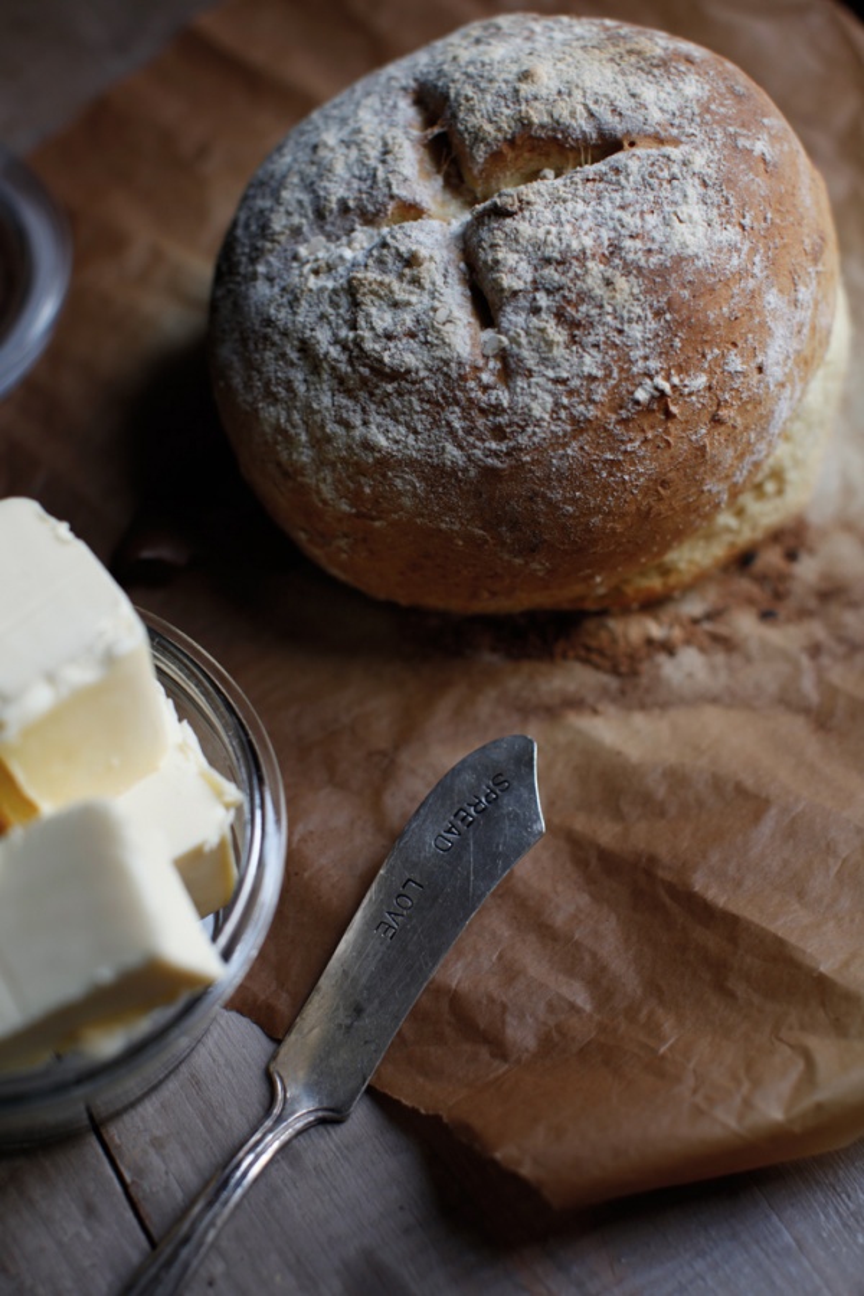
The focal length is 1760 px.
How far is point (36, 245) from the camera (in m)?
0.59
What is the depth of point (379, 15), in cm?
61.5
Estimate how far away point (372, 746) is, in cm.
49.9
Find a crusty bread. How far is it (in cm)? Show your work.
Position in the image: (532, 321)
Endpoints: (229, 429), (830, 213)
Size in the image = sqrt((830 - 229)^2 + (429 - 213)^2) = 639 px
Physical size: about 17.0 cm
Distance = focal length * physical size / size in the image = 1760 * 17.0 / 639 = 46.8 cm
